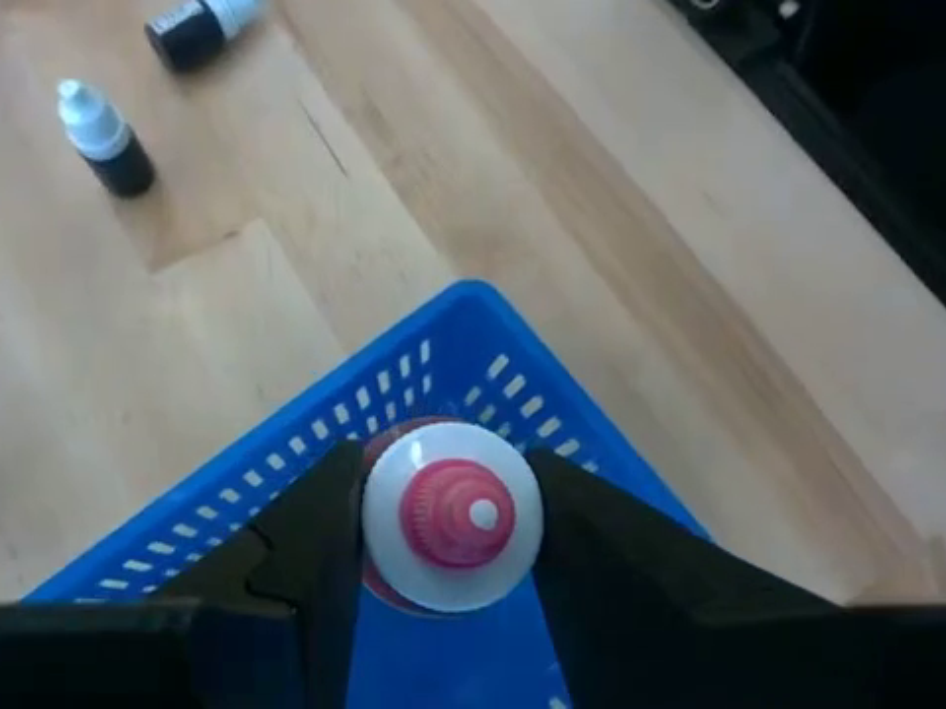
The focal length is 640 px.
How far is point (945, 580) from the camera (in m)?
0.20
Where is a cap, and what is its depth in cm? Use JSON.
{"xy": [97, 128], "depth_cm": 19.7}
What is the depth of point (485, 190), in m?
0.23
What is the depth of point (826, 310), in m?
0.22
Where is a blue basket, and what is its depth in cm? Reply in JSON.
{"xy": [462, 363], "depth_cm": 18.5}
